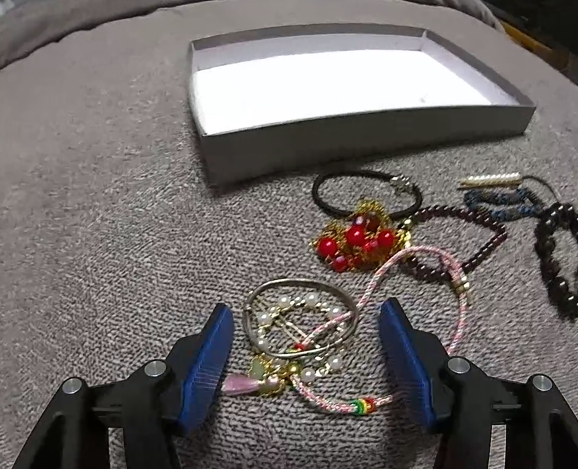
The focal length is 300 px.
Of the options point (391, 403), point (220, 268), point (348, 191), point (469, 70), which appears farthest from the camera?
point (469, 70)

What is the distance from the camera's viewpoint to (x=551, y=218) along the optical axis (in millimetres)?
145

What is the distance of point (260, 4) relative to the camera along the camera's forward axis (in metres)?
0.46

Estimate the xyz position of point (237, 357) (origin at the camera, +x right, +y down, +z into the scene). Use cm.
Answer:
(-2.1, 4.9, 11.5)

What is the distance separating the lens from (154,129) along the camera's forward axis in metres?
0.22

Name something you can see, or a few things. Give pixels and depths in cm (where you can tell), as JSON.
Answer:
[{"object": "pink cord bracelet", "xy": [412, 301]}, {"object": "dark bead string", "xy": [471, 242]}, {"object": "empty grey box", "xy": [357, 138], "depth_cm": 17.1}]

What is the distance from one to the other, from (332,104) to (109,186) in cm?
18.0

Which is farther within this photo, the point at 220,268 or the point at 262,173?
the point at 262,173

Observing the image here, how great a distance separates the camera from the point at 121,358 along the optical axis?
0.11 m

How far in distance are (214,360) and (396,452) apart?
0.260ft

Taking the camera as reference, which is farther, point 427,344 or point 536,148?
point 536,148

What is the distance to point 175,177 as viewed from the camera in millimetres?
184

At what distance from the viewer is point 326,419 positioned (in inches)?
3.87

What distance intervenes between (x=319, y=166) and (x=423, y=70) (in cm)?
21.9

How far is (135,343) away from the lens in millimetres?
117

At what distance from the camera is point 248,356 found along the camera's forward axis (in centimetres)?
11.5

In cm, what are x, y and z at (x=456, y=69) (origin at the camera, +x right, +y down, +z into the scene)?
(19.5, -19.6, 28.0)

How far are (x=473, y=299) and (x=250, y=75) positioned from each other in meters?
0.26
